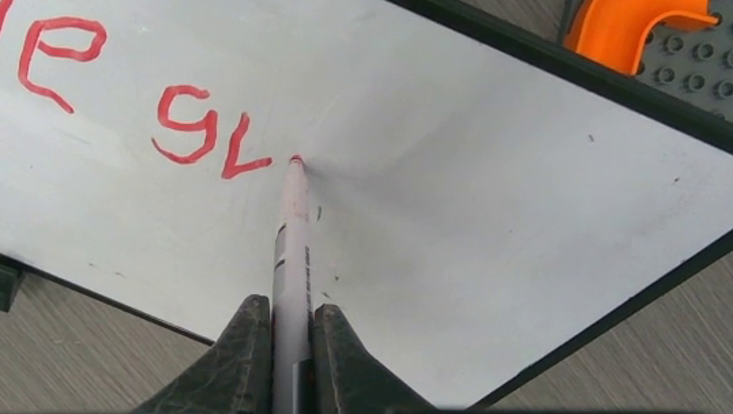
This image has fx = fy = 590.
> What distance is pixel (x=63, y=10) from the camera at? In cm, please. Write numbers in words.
Sixteen centimetres
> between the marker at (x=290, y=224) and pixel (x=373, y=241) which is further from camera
Pixel (x=373, y=241)
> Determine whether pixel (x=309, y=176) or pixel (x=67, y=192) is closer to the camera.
Pixel (x=309, y=176)
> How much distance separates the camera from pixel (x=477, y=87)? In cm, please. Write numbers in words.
Sixteen centimetres
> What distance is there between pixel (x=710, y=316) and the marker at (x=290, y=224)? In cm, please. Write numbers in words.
Twenty-nine centimetres
